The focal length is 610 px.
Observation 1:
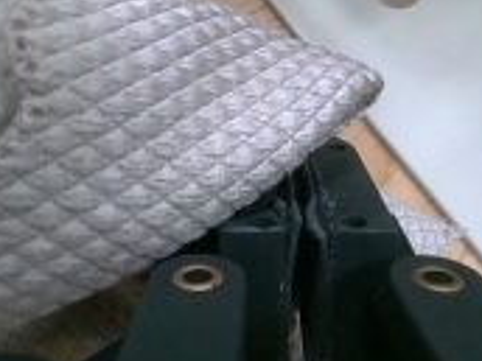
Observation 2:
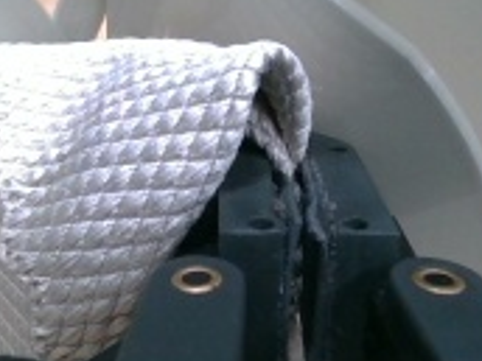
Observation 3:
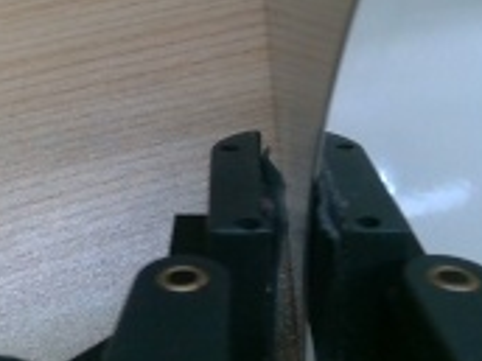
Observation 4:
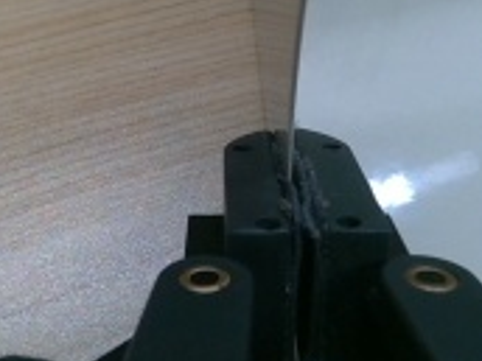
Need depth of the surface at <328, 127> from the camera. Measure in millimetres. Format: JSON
{"value_mm": 127}
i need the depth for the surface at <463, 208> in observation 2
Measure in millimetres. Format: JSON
{"value_mm": 106}
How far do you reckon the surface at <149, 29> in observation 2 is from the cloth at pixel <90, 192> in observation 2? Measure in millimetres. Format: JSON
{"value_mm": 57}
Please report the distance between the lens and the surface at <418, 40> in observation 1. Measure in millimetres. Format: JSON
{"value_mm": 161}
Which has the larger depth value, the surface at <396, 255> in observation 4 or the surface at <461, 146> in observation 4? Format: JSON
{"value": "surface at <461, 146> in observation 4"}
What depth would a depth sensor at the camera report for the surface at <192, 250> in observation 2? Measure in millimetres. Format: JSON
{"value_mm": 90}
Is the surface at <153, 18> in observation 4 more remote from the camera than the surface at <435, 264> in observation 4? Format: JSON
{"value": true}
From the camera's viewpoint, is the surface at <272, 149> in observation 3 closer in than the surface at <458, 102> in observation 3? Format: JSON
{"value": true}
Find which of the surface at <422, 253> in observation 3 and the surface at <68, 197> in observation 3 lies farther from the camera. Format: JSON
{"value": "surface at <68, 197> in observation 3"}
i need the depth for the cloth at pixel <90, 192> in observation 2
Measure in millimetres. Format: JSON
{"value_mm": 93}
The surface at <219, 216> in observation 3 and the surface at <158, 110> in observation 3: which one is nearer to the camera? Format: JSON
{"value": "surface at <219, 216> in observation 3"}
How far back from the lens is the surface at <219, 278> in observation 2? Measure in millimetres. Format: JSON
{"value_mm": 72}
